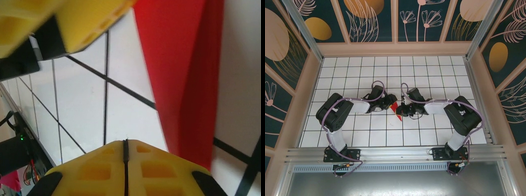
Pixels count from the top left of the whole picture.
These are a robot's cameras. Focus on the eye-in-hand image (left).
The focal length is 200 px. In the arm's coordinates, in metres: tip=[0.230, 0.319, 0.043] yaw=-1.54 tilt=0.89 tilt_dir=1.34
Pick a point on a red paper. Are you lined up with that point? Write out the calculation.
Red paper: pixel (187, 55)
Going straight down, the gripper lands at: (166, 129)
Error right in the picture ≈ 0.011 m
Error up in the picture ≈ 0.043 m
Picture right, in the arm's axes = (cos(yaw), sin(yaw)) = (cos(-1.54), sin(-1.54)) = (0.031, -1.000)
Picture up, in the arm's axes = (-sin(yaw), cos(yaw)) = (1.000, 0.031)
Move = error right · picture right + error up · picture up = 0.011 · (0.031, -1.000) + 0.043 · (1.000, 0.031) = (0.043, -0.010) m
Goal = tip + move = (0.230, 0.319) + (0.043, -0.010) = (0.273, 0.309) m
Length of the move = √(0.043² + (-0.010)²) = 0.044 m
Lined up (within 0.02 m)? 0.044 ≥ 0.02, so no
